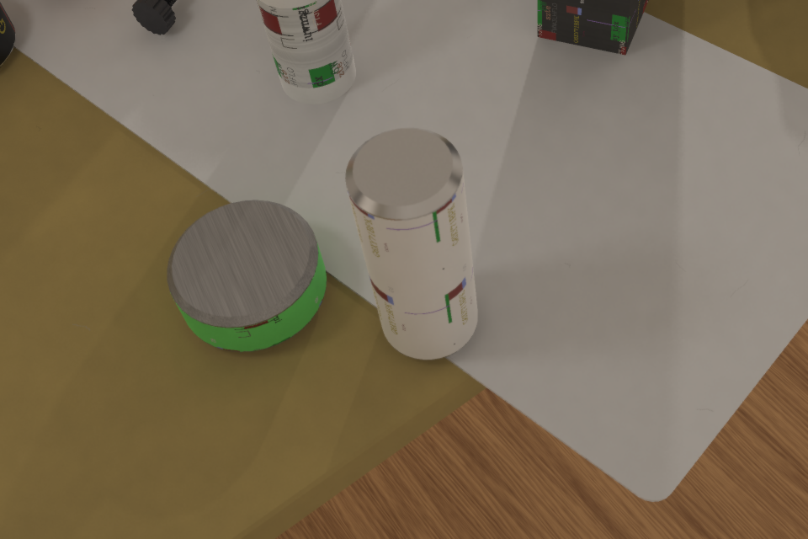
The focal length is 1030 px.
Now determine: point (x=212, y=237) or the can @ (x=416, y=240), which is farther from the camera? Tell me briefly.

Ranking point (x=212, y=237) and the can @ (x=416, y=240) by depth, the farther comes out as point (x=212, y=237).

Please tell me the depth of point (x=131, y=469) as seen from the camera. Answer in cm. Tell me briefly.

Point (x=131, y=469) has a depth from the camera of 54.2 cm.

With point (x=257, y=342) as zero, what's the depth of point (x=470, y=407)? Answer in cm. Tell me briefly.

Behind point (x=257, y=342), at a greater camera distance, sits point (x=470, y=407), by 84.2 cm.

